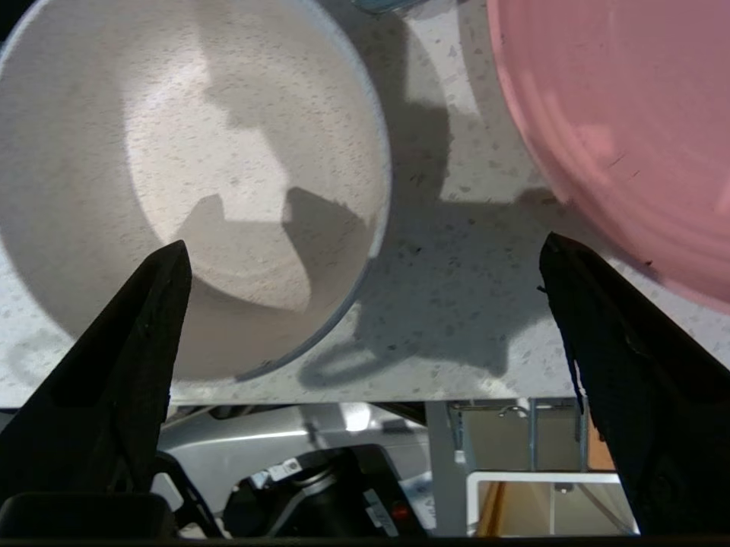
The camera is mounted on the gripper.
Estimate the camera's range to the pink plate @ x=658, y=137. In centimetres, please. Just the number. 16.2
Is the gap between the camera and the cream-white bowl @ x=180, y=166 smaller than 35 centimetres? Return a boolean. true
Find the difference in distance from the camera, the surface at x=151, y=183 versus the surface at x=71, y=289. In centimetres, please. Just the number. 3.1
